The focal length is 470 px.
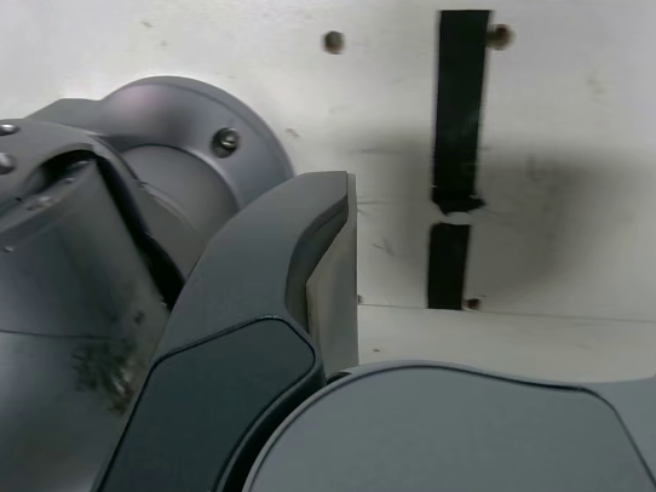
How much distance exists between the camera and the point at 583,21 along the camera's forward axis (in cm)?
16.4

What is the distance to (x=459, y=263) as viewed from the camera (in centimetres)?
23.5

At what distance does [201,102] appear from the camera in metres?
0.199

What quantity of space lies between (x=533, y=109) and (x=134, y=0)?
6.45 inches

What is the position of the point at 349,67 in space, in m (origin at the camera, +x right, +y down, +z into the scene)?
(0.009, -0.071, 0.187)

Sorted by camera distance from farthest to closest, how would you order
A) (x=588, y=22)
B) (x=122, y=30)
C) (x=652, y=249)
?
(x=652, y=249) → (x=122, y=30) → (x=588, y=22)

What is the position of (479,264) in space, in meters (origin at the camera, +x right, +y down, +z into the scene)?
(0.076, 0.009, 0.233)

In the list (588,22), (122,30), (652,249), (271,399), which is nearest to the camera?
(271,399)

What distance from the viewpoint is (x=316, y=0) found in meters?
0.174

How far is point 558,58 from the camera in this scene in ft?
0.566

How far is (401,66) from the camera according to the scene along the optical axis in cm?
18.3

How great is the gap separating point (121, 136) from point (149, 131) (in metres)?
0.013

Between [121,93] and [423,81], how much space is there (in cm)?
12.8

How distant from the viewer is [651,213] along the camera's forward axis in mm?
204

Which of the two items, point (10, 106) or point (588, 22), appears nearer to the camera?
point (588, 22)

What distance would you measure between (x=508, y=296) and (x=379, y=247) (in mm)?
73

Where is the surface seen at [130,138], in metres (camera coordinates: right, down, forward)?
(-0.087, -0.047, 0.208)

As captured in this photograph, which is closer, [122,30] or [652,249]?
[122,30]

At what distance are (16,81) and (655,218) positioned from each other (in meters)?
0.294

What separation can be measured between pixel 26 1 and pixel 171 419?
20.4cm

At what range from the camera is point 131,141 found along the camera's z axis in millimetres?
208

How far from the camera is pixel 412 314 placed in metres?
0.260
